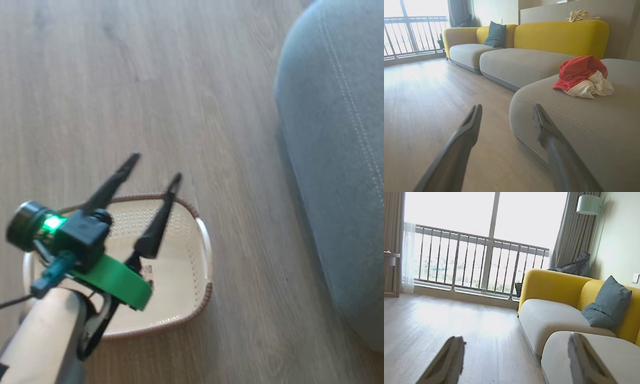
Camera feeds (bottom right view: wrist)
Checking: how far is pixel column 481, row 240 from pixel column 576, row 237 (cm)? 131.9 cm
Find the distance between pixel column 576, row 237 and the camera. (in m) 3.651 m
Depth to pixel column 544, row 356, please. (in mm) 1566 mm
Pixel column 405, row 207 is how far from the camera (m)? 3.295 m
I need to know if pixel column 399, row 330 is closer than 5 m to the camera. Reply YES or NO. YES
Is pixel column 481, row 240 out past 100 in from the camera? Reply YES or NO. YES
